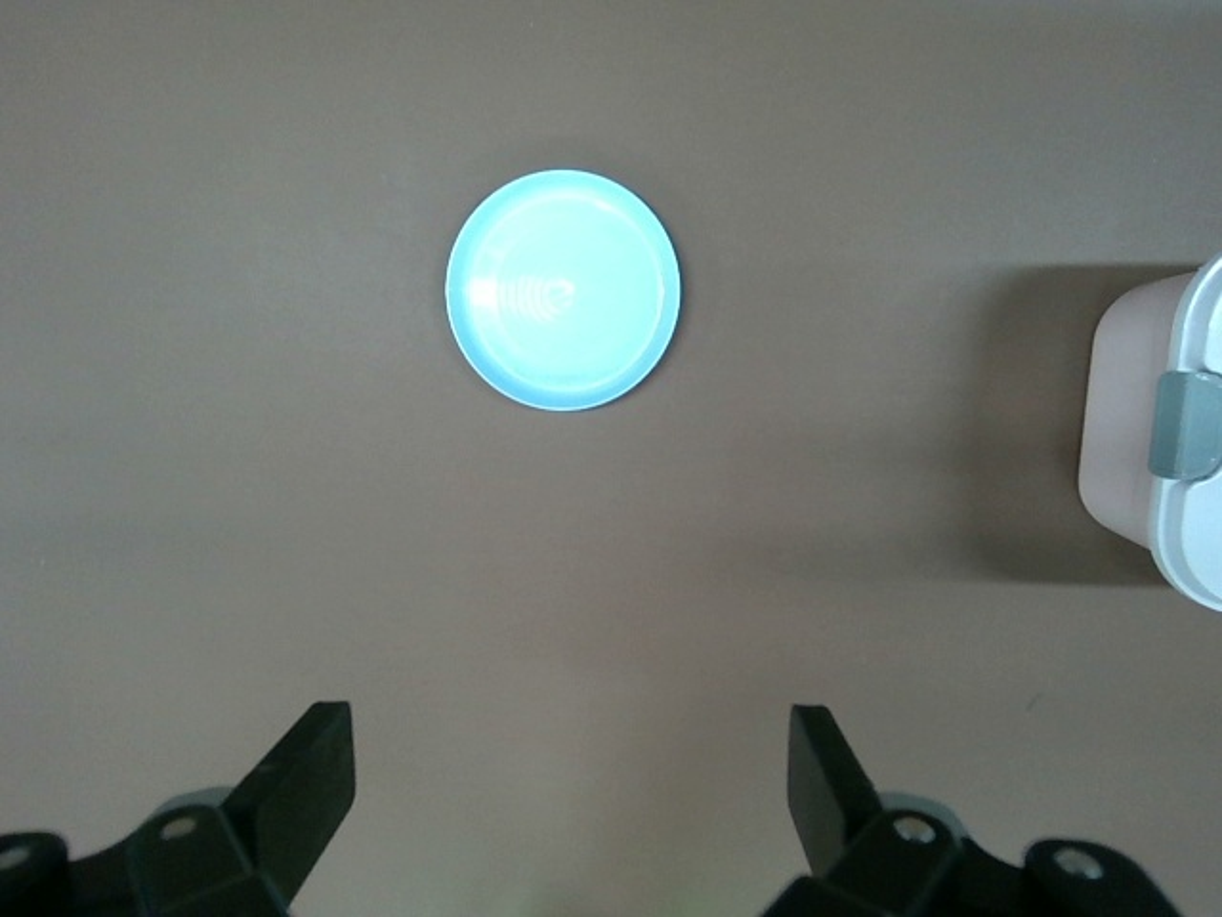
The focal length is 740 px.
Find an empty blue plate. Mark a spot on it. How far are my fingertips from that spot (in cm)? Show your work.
Where the fingertips would meet: pixel (570, 746), depth ≈ 16.4 cm
Empty blue plate: pixel (564, 291), depth ≈ 59.0 cm
Forward = object depth - fingertip depth = 59.0 - 16.4 = 42.6 cm
Right of the fingertips ≈ -3.2 cm
Down from the fingertips ≈ -20.2 cm
Straight-line distance = √(forward² + right² + down²) = √(42.6² + (-3.2)² + (-20.2)²) = 47.3 cm
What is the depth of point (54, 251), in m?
0.61
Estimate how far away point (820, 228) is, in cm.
58.0
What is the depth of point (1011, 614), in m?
0.62
